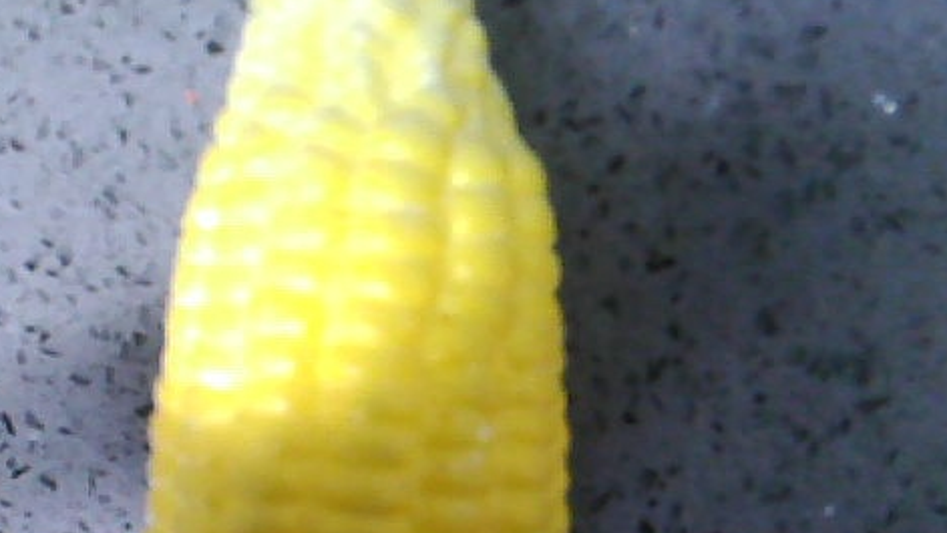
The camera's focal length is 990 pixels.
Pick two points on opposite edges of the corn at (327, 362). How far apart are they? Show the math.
Actual size ~ 3.8 cm
Endpoints: (163, 362), (561, 362)
Size in the image = 561 - 163 = 398 px
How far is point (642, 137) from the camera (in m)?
0.117
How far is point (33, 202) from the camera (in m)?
0.132
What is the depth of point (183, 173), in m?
0.127
